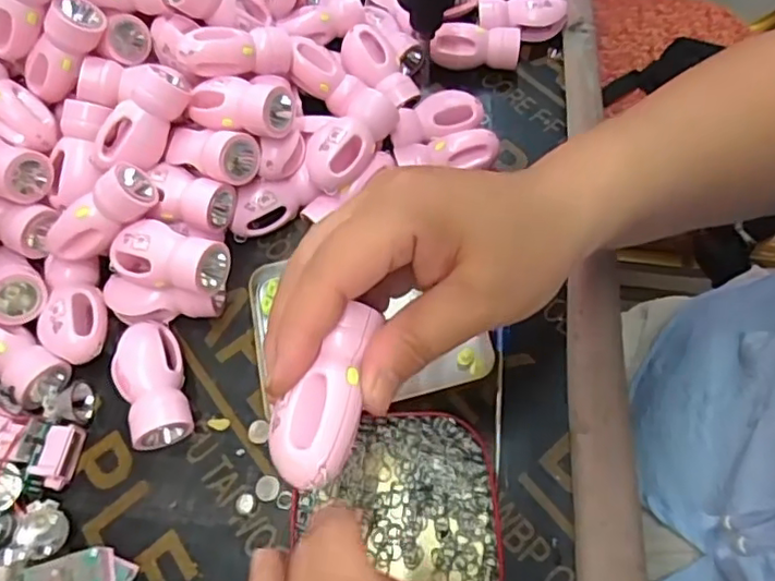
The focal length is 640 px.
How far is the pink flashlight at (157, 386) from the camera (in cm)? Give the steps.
Opposite edges: (139, 322), (163, 447)
Physical span ≈ 6.9 cm
Span in the image = √((163 - 139)² + (447 - 322)²) = 127 px
Depth = focal length × physical span / span in the image = 640 × 6.9 / 127 = 34.8 cm
